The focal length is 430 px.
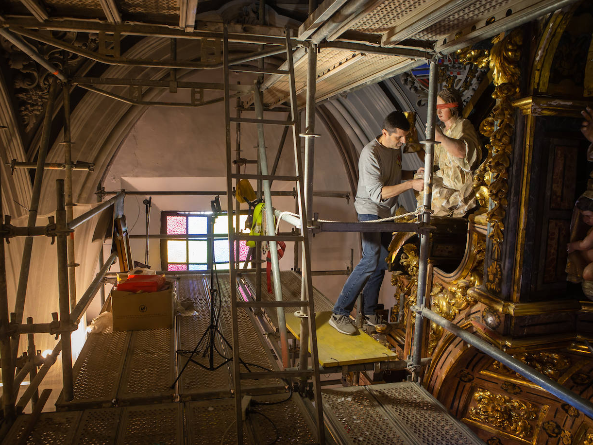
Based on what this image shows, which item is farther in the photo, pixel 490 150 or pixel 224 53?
pixel 490 150

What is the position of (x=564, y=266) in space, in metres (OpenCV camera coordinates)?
(2.04, 0.34, 3.37)

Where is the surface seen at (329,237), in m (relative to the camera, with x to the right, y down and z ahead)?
(0.79, 0.36, 10.51)

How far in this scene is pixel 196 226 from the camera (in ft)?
32.3

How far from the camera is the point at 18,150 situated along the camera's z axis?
16.5ft

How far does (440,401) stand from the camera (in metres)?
4.38

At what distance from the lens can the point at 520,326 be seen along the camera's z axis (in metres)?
3.33

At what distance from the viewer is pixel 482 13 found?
2.56 meters

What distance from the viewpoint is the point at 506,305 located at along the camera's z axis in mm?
3337

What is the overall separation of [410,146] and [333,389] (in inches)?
86.0

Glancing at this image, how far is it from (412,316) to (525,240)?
6.10ft

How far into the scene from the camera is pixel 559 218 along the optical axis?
3.30 metres

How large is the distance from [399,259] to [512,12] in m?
3.16

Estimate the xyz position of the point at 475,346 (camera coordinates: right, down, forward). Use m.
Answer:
(1.08, 0.75, 2.66)

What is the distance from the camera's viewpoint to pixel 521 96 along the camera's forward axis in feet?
10.4

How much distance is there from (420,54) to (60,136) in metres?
4.69

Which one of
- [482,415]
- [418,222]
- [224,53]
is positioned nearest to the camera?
[224,53]

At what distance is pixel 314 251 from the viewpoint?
10397mm

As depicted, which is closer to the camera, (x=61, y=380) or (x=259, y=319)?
(x=259, y=319)

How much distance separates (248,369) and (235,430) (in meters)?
0.59

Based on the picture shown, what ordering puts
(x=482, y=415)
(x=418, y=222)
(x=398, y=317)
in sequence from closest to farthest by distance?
1. (x=418, y=222)
2. (x=482, y=415)
3. (x=398, y=317)

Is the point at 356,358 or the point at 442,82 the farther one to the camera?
the point at 442,82

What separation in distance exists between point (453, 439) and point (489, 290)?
4.62 ft
